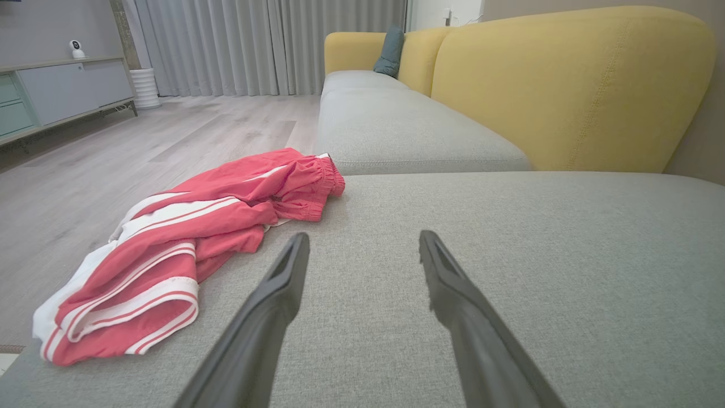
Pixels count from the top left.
Q: dist point column 107, row 52 to point column 160, row 200? Give it in inches.
A: 135.6
Q: What is the depth value of point column 204, row 165? Give it in inches.
A: 58.4
Q: the depth at point column 107, row 52? Give it in inches.
A: 98.0
